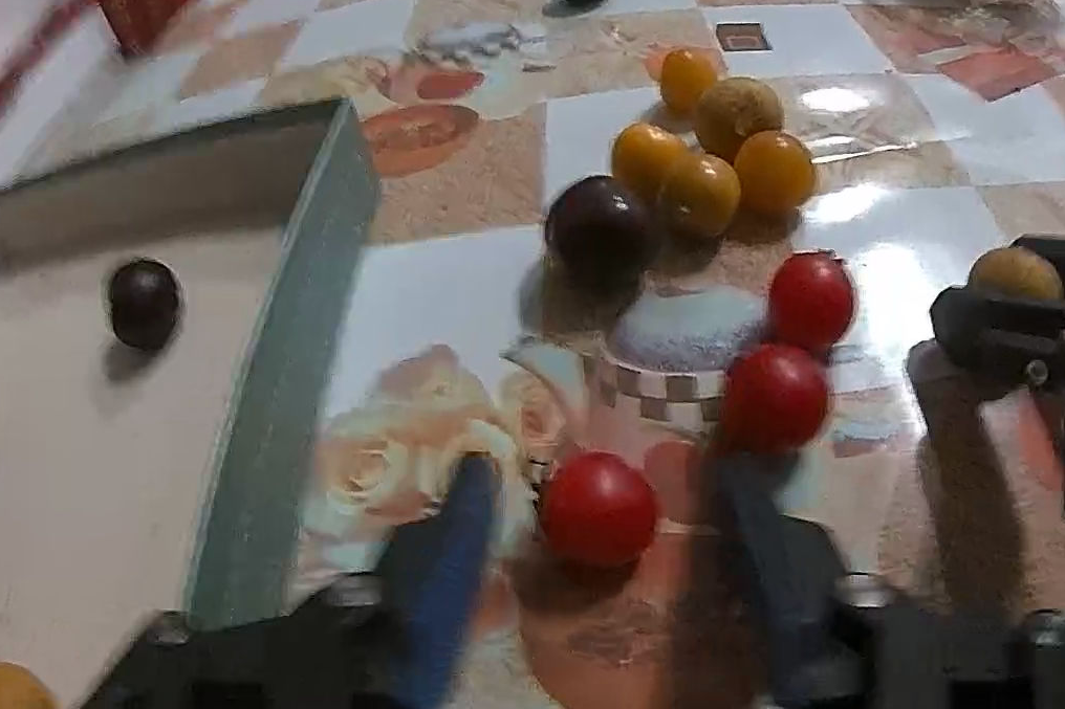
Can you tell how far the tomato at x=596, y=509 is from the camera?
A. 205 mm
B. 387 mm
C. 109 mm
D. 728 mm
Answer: C.
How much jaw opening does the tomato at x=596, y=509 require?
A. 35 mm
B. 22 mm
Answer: B.
